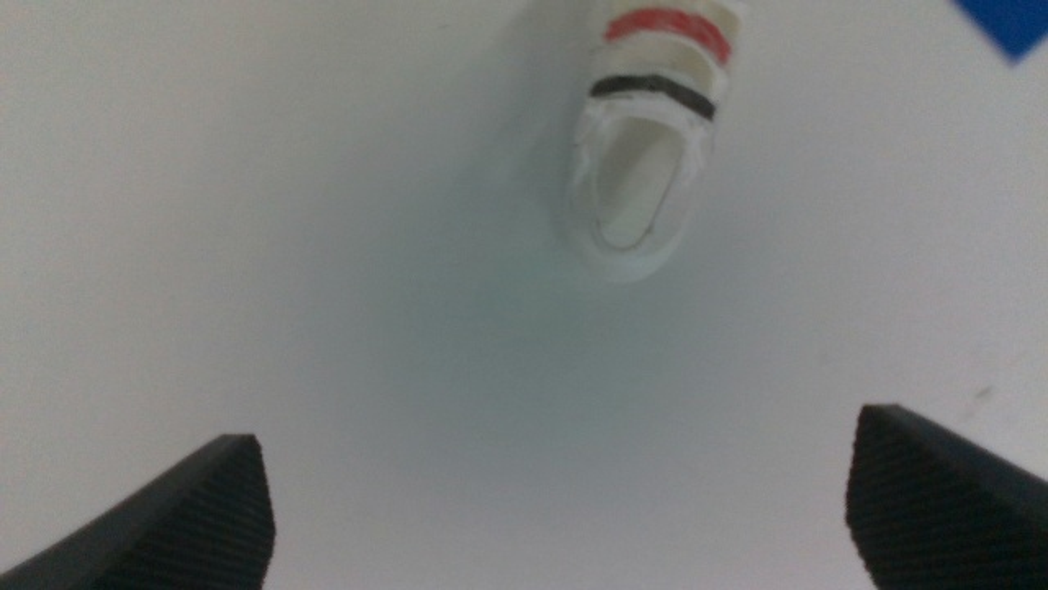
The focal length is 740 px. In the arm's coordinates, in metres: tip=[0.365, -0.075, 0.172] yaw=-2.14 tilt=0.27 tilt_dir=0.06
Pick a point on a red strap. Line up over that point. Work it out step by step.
Red strap: pixel (682, 23)
Spot straight below the gripper: (608, 299)
Gap right in the picture ≈ 0.025 m
Gap up in the picture ≈ 0.091 m
Picture right, in the arm's axes = (cos(yaw), sin(yaw)) = (cos(-2.14), sin(-2.14)) = (-0.539, -0.842)
Picture up, in the arm's axes = (-sin(yaw), cos(yaw)) = (0.842, -0.539)
Move = gap right × picture right + gap up × picture up = 0.025 × (-0.539, -0.842) + 0.091 × (0.842, -0.539) = (0.063, -0.070) m
Goal = tip + move = (0.365, -0.075) + (0.063, -0.070) = (0.428, -0.145) m
Distance to move = √(0.063² + (-0.070)²) = 0.094 m
Lined up before the move (within 0.02 m)? 0.094 ≥ 0.02, so no
